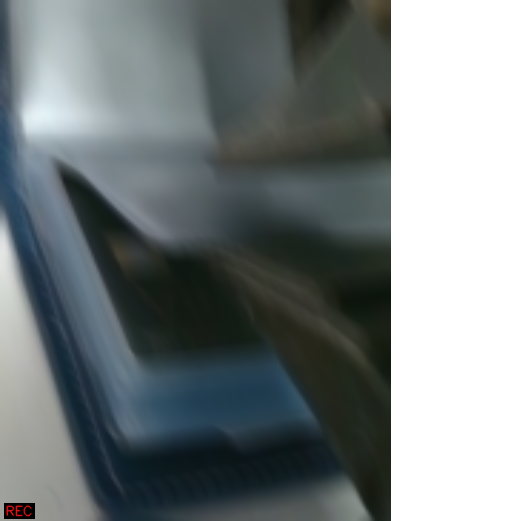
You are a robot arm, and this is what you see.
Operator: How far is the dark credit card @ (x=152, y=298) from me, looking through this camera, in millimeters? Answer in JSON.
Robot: {"estimate_mm": 147}
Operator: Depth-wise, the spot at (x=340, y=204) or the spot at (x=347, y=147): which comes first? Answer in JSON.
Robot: {"estimate": "spot at (x=347, y=147)"}
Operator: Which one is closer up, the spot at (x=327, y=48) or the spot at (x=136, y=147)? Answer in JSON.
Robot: {"estimate": "spot at (x=327, y=48)"}
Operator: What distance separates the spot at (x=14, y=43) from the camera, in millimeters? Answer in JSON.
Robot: {"estimate_mm": 175}
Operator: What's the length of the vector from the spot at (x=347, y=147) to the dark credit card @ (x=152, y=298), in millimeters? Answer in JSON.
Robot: {"estimate_mm": 71}
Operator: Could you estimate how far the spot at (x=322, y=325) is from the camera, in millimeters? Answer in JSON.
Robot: {"estimate_mm": 90}
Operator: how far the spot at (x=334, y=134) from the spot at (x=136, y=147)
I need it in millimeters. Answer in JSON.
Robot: {"estimate_mm": 104}
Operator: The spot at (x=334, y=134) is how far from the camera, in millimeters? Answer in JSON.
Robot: {"estimate_mm": 85}
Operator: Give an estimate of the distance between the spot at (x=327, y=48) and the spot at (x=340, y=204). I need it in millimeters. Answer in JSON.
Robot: {"estimate_mm": 73}
